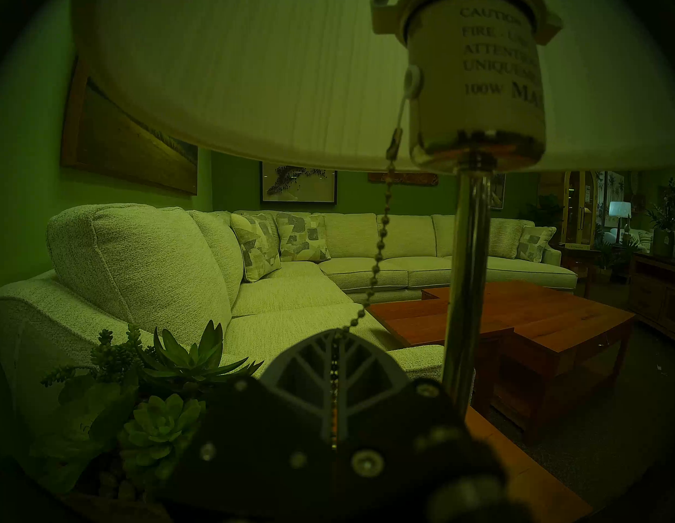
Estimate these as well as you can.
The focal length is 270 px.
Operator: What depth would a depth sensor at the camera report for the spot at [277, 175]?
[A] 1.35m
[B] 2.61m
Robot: [B] 2.61m
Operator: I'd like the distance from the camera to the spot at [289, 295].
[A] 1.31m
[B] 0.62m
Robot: [A] 1.31m
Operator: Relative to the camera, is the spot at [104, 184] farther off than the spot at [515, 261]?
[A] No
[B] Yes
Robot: [A] No
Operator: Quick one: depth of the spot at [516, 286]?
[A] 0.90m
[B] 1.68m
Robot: [B] 1.68m
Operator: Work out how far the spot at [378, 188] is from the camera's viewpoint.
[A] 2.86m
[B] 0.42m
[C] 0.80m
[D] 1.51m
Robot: [A] 2.86m
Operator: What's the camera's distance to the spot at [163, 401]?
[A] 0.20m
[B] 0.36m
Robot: [A] 0.20m
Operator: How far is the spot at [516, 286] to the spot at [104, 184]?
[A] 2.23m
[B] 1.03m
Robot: [A] 2.23m
